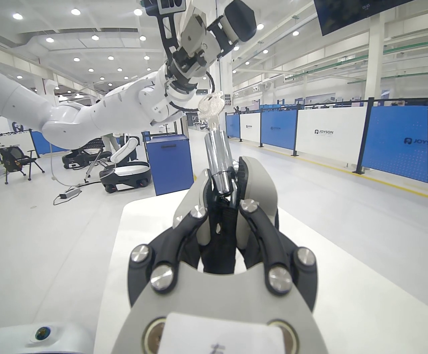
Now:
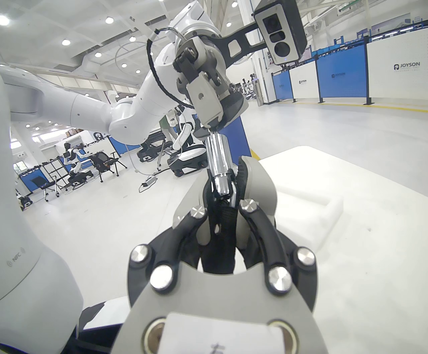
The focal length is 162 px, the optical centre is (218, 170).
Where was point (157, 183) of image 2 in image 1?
[80, 197]
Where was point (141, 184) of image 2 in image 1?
[59, 195]
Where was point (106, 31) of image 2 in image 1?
[68, 20]
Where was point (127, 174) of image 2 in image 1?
[43, 180]
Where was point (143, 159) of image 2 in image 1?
[69, 166]
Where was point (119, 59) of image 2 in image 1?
[72, 51]
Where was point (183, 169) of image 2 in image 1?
[117, 185]
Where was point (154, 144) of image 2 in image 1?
[88, 151]
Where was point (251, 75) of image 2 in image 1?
hidden
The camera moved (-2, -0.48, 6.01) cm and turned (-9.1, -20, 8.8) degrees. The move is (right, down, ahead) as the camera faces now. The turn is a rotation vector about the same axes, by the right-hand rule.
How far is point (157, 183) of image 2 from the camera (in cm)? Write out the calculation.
Match in image 1: (80, 197)
Lens distortion: too large to triangulate
Depth ≈ 310.8 cm
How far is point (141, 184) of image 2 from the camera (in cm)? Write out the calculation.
Match in image 1: (59, 195)
Lens distortion: too large to triangulate
Depth ≈ 325.8 cm
